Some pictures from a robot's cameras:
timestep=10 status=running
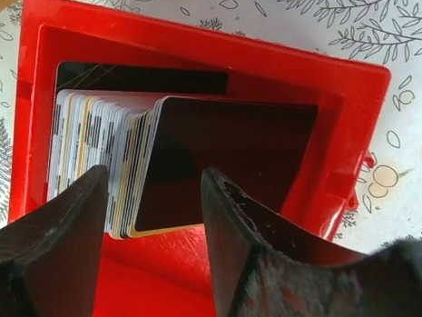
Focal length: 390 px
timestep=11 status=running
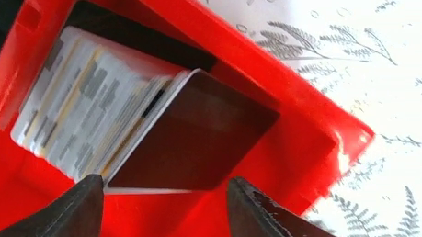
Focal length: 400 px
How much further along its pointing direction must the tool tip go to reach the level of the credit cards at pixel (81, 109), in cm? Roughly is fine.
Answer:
2 centimetres.
